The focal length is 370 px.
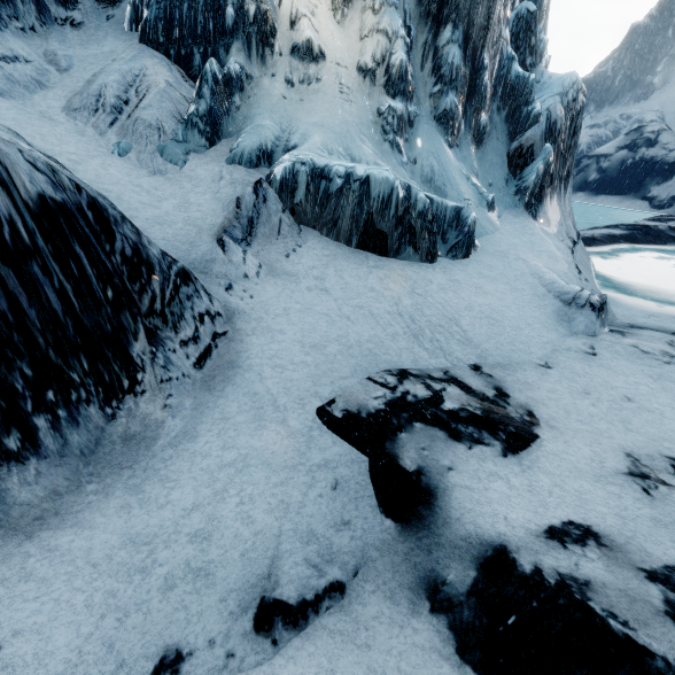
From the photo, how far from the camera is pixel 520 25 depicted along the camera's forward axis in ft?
42.9

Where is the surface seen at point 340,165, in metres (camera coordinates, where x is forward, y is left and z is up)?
(6.54, -0.06, 3.00)

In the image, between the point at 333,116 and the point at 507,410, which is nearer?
the point at 507,410

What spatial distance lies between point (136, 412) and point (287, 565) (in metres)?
2.09

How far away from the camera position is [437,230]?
26.5 feet

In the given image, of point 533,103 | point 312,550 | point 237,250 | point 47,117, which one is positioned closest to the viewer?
point 312,550

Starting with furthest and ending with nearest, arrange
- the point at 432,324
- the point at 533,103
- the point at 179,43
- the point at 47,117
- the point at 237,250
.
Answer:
the point at 533,103, the point at 179,43, the point at 47,117, the point at 432,324, the point at 237,250

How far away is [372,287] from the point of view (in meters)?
6.38

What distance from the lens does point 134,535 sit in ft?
9.95

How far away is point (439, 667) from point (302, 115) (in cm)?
964

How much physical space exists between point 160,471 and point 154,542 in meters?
0.63

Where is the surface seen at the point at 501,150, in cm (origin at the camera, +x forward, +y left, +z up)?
(1151, -510, 579)

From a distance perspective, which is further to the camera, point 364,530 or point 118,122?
point 118,122

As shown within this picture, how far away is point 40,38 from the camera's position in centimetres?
799

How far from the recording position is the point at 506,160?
11.6 metres

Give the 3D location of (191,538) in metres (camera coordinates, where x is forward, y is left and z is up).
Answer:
(3.03, 1.22, -1.68)

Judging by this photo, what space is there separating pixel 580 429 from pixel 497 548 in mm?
2375

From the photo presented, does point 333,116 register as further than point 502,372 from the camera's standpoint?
Yes

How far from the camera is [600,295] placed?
796 cm

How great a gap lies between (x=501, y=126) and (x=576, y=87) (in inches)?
164

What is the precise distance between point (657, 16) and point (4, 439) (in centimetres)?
10297

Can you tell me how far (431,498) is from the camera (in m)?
3.48

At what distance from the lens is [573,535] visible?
10.2 feet
